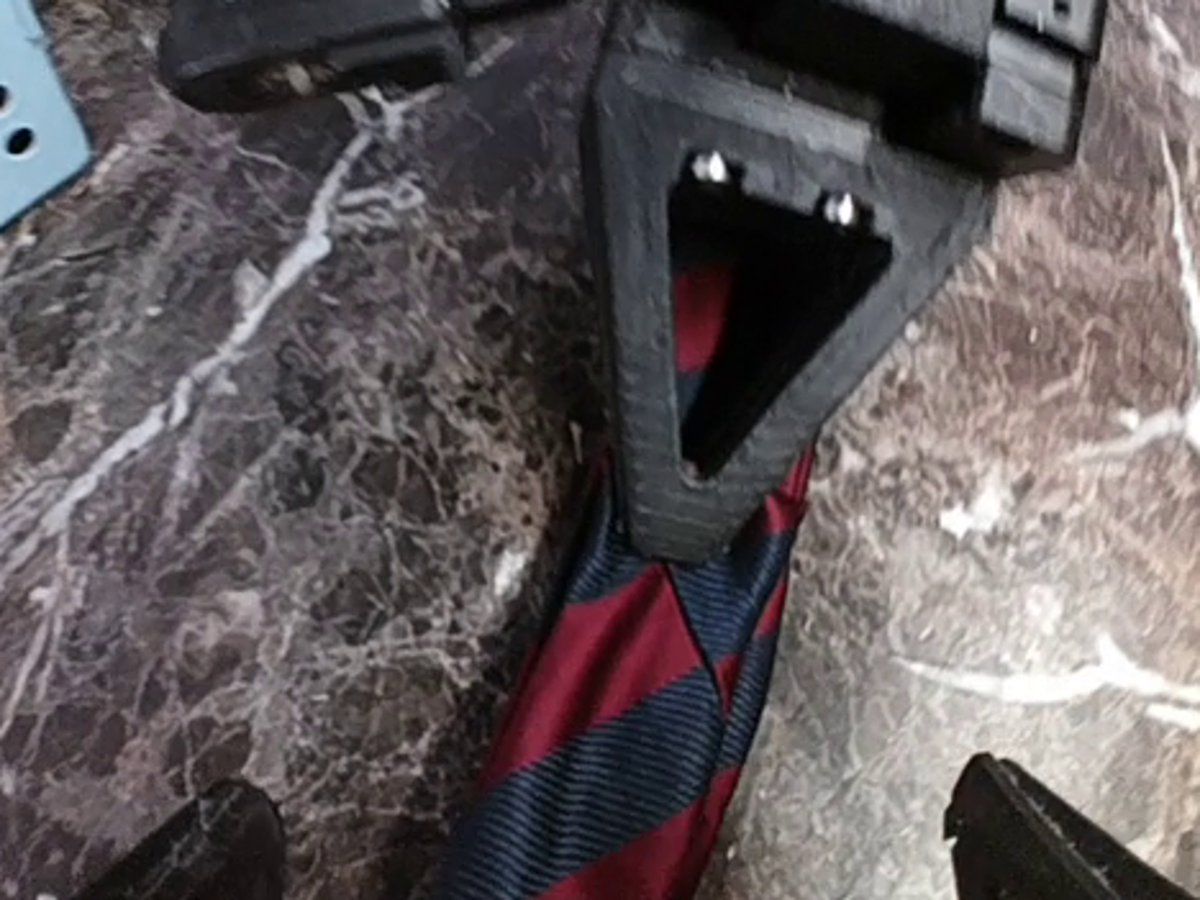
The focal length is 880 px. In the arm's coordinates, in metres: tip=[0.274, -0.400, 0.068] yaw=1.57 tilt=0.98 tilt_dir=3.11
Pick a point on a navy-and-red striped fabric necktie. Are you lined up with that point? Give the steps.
Navy-and-red striped fabric necktie: pixel (578, 857)
Going straight down, the gripper lands at: (611, 836)
Offset right in the picture ≈ -0.005 m
Offset up in the picture ≈ -0.003 m
Picture right, in the arm's axes = (cos(yaw), sin(yaw)) = (cos(1.57), sin(1.57)) = (0.001, 1.000)
Picture up, in the arm's axes = (-sin(yaw), cos(yaw)) = (-1.000, 0.001)
Move = offset right × picture right + offset up × picture up = -0.005 × (0.001, 1.000) + (-0.003) × (-1.000, 0.001) = (0.003, -0.005) m
New position = tip + move = (0.274, -0.400) + (0.003, -0.005) = (0.277, -0.405) m
Length of the move = √(0.003² + (-0.005)²) = 0.006 m
Lined up (within 0.02 m)? 0.006 < 0.02, so yes
